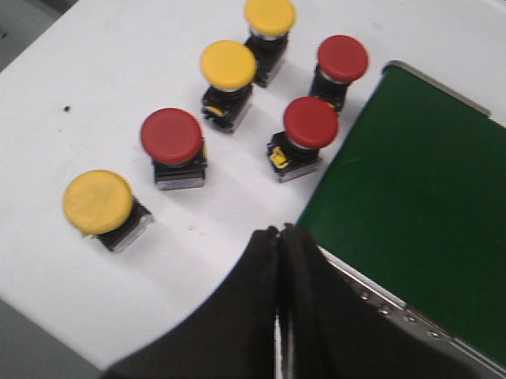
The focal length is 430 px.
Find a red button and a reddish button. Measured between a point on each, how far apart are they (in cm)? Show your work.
Red button: pixel (171, 133), depth ≈ 26.8 cm
Reddish button: pixel (343, 59), depth ≈ 30.5 cm
Difference across the image ≈ 12.6 cm
Depth difference = 30.5 − 26.8 = 3.7 cm
Distance = √(difference across the image² + depth difference²) = √(12.6² + 3.7²) = 13.1 cm
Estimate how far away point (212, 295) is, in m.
0.08
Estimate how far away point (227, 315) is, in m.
0.07
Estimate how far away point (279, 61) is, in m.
0.36
